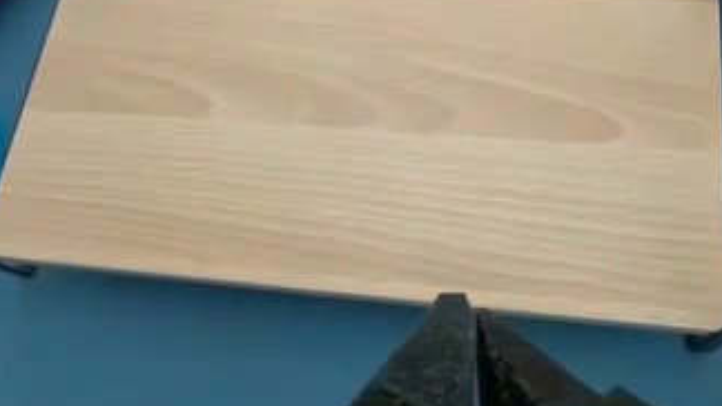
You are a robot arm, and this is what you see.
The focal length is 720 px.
> Depth of the spot at (x=277, y=32) from the viewer, in inches? A rough figure will do. Return JSON.
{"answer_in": 17}
> how far away is the shelf at (x=377, y=134) from the camera in this shot
Report lengths in inches. A rough figure will do. Return JSON.
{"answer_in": 16}
> Give the depth of the spot at (x=30, y=226) relative to the camera. Report lengths in inches. A rough figure will do. Return JSON.
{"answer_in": 16}
> What's the distance from my viewpoint to the spot at (x=310, y=190), in inches? A rough figure will do. Return JSON.
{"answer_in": 16}
> The spot at (x=694, y=320) closer than 6 in to the lens? Return JSON.
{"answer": false}
